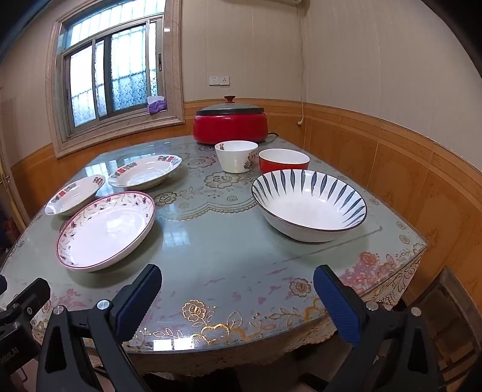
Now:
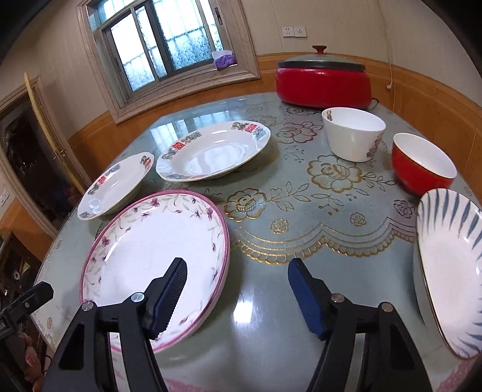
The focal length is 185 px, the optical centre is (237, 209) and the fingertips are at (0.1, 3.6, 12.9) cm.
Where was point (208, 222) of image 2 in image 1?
[143, 205]
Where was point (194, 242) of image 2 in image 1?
[135, 216]
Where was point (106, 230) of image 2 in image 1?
[73, 219]
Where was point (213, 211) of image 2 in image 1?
[147, 198]
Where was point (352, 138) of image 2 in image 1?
[232, 157]
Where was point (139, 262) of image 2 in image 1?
[99, 232]
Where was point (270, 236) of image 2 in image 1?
[178, 210]
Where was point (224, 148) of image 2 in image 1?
[152, 173]
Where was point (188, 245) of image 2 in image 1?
[131, 217]
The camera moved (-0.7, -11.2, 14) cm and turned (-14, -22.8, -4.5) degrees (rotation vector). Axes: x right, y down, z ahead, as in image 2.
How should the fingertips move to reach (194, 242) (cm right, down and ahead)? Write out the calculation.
Match in image 1: (135, 216)
Lens distortion: large, but it has little effect on this depth
Corrected for the turn = (135, 216) rotated by (14, 22.8, 4.5) degrees = (218, 167)
Disparity in y = 167 - 242 = -75 px
Pixels from centre = 167 - 209 = -42 px
Depth = (focal length * move down - pixels from centre * move ahead) / disparity = (185 * (-11.2) - (-42) * 14) / (-75) = (-2072 - (-588)) / (-75) = -1484 / (-75) = 19.8 cm
Right of the camera = (x - centre x) * depth / focal length = (194 - 237) * 19.8 / 185 = -4.6 cm
Down from the camera = (y - centre y) * depth / focal length = (242 - 209) * 19.8 / 185 = 3.5 cm
Offset = (right, down, depth) - fingertips = (-4.6, 3.5, 19.8) - (0.1, 3.6, 12.9) = (-4.7, -0.1, 6.9) cm
If I closed now, would that point be between the fingertips? no
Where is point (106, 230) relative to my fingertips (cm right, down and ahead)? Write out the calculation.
Match in image 1: (73, 219)
Lens distortion: too large to triangulate
Estimated depth ≈ 21.7 cm
Right of the camera ≈ -18.9 cm
Down from the camera ≈ 3.0 cm
Offset = (right, down, depth) - fingertips = (-18.9, 3.0, 21.7) - (0.1, 3.6, 12.9) = (-19.0, -0.6, 8.8) cm
If I closed now, would that point be between the fingertips? no
